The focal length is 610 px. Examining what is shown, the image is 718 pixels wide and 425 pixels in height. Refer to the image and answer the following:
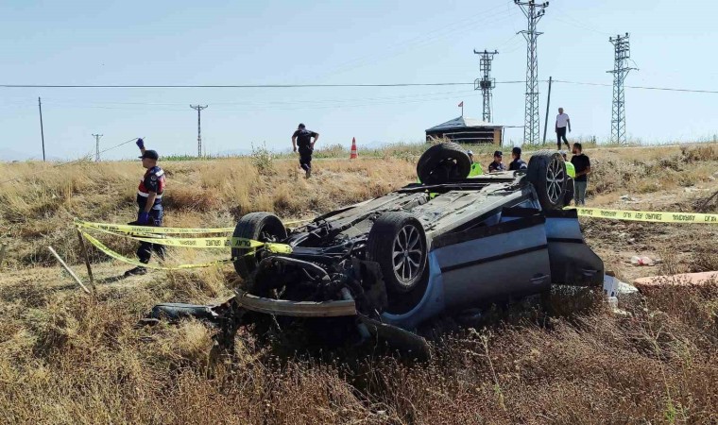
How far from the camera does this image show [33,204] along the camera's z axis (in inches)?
432

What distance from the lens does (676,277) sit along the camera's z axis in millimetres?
5953

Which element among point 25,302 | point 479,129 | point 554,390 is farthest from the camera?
point 479,129

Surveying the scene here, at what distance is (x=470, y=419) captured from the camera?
130 inches

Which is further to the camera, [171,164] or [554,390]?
[171,164]

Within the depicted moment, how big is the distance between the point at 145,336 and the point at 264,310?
5.46 feet

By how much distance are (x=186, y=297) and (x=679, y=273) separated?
5609 millimetres

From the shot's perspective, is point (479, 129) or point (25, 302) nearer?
point (25, 302)

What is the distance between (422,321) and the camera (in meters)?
4.85

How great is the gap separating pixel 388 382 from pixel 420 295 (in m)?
0.96

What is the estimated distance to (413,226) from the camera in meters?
4.69

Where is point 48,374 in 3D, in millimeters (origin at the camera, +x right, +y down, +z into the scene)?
(-2246, 1172, 4449)

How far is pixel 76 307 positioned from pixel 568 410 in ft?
15.0

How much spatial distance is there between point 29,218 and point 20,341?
5.83 m

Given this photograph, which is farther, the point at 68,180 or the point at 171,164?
the point at 171,164

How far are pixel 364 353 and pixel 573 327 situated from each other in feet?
5.75

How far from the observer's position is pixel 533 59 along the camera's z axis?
126ft

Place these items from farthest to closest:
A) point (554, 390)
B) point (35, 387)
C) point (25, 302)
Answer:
point (25, 302) → point (35, 387) → point (554, 390)

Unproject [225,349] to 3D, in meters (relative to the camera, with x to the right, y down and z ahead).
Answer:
(-1.01, 1.04, 4.66)

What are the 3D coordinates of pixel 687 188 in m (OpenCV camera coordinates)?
(6.79, -0.50, 12.72)

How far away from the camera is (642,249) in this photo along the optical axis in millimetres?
9031

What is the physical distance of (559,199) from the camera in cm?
680

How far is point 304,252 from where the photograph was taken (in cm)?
488
